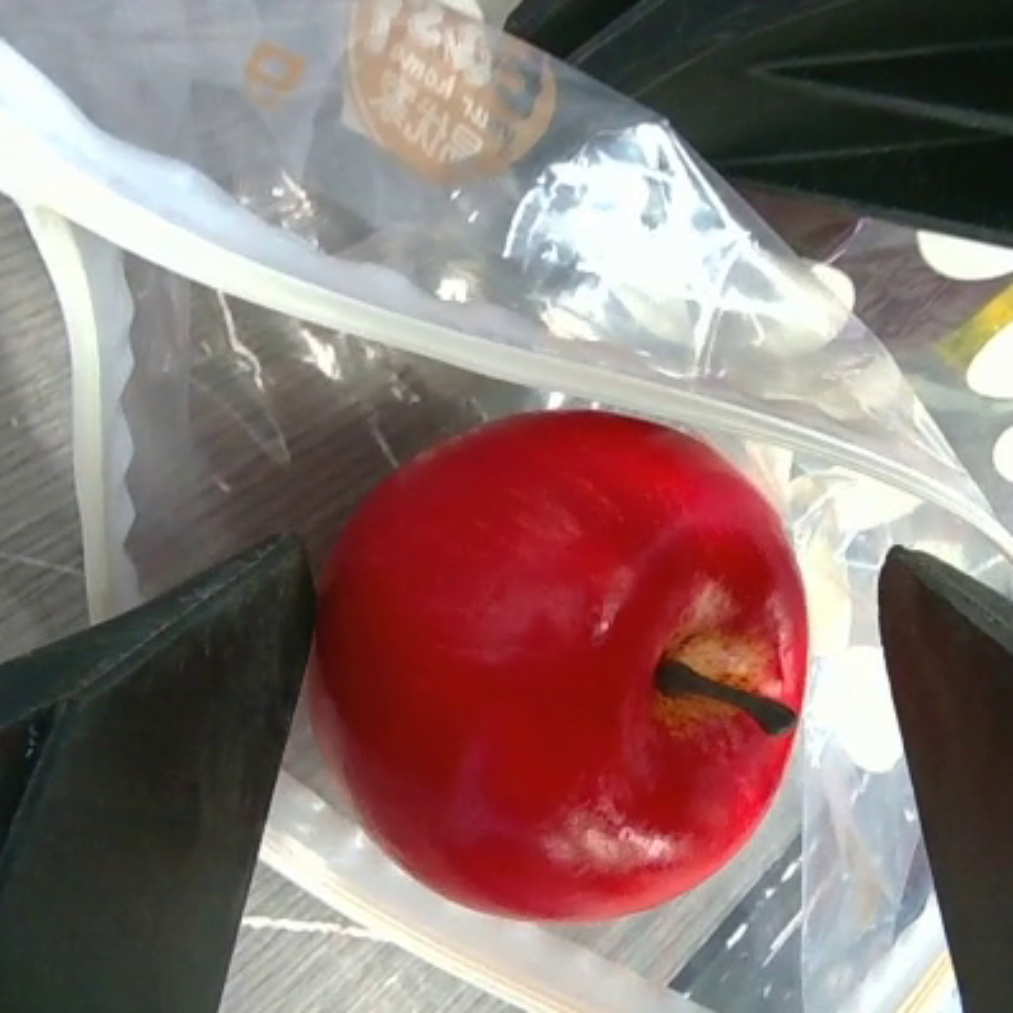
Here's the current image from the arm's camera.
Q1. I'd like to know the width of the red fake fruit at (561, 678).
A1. 6.9 centimeters.

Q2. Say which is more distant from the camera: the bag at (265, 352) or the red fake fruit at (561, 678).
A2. The bag.

